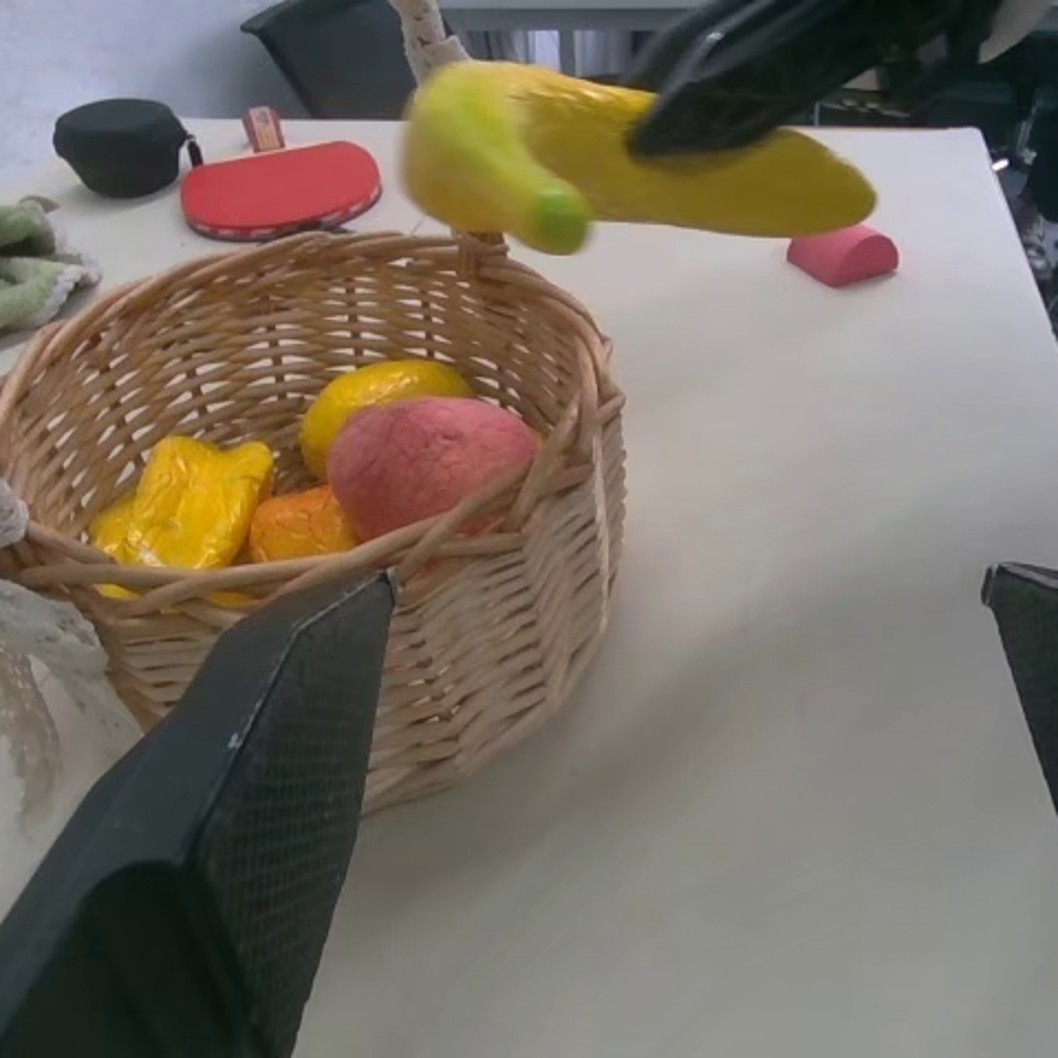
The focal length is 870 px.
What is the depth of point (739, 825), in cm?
26.1
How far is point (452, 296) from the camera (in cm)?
35.9
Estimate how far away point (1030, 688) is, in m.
0.096
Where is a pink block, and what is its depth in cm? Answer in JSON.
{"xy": [843, 254], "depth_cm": 50.9}
